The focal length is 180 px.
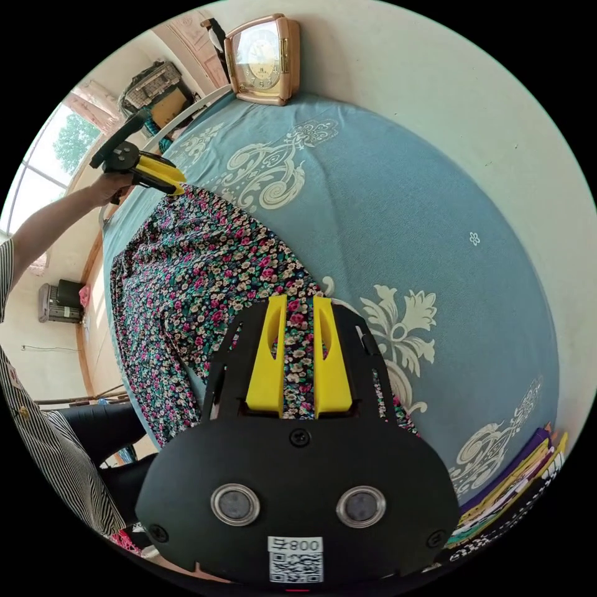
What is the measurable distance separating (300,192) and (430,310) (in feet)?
0.677

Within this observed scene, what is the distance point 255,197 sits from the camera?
0.218 metres

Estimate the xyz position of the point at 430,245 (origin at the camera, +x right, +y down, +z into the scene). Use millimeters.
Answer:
(142, -65, 155)

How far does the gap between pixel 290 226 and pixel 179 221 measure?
20.9 cm

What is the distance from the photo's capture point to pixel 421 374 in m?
0.148

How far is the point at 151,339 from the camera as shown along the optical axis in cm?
23.1

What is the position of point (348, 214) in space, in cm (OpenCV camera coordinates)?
(5.5, -10.4, 18.1)

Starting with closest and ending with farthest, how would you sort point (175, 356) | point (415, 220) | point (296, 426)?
point (296, 426) → point (415, 220) → point (175, 356)

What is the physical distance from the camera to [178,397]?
0.208 metres

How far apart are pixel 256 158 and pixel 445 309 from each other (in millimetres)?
348

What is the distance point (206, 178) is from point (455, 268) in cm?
42.0

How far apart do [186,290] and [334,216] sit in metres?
0.216

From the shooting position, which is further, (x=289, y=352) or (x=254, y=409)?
(x=289, y=352)

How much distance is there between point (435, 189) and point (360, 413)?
0.258 m

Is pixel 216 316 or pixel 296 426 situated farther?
pixel 216 316

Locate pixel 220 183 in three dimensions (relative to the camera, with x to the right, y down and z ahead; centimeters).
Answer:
(-13.8, -20.8, 24.2)

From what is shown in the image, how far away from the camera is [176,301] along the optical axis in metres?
0.209

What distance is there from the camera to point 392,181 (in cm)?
17.0

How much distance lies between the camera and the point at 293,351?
6.94 inches

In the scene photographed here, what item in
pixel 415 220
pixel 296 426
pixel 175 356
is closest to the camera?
pixel 296 426

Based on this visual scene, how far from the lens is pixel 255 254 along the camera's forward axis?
0.200 m

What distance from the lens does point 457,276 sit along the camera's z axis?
14.3 cm

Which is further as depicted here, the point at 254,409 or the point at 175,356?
the point at 175,356
